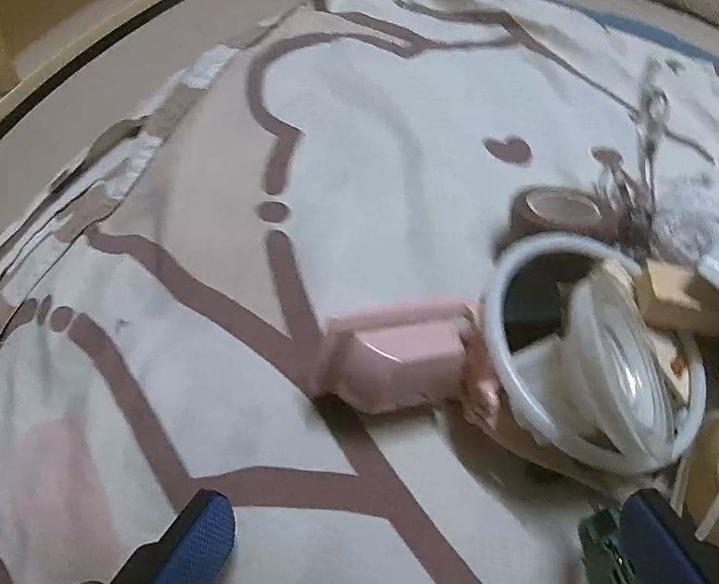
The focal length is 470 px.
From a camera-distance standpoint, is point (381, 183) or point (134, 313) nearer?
point (134, 313)

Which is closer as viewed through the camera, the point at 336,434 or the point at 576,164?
the point at 336,434

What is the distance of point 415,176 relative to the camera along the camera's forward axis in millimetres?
206

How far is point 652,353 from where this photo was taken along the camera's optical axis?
0.12 meters

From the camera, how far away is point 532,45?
0.29 metres

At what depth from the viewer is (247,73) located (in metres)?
0.24

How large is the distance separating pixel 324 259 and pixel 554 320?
88 millimetres

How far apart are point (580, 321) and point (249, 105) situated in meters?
0.20

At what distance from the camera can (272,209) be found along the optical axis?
0.19 metres

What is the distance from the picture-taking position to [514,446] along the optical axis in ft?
0.41

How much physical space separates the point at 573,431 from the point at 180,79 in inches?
10.17

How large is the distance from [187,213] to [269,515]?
126 mm

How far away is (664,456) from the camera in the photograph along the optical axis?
10.3 centimetres

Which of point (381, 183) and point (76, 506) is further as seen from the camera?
point (381, 183)

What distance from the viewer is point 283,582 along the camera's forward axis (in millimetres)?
110

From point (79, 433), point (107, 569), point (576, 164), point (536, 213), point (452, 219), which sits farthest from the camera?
point (576, 164)

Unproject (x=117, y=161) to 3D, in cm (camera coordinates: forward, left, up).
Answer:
(21.7, 12.9, 7.2)

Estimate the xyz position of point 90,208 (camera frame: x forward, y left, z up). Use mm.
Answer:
(198, 131, 44)

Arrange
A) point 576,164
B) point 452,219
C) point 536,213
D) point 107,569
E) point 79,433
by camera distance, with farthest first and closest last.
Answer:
point 576,164, point 452,219, point 536,213, point 79,433, point 107,569

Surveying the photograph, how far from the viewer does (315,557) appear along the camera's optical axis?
115mm

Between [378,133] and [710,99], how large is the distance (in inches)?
10.34

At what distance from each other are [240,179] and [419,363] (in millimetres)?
128

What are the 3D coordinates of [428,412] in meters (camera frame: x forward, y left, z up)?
(0.145, -0.022, -0.039)
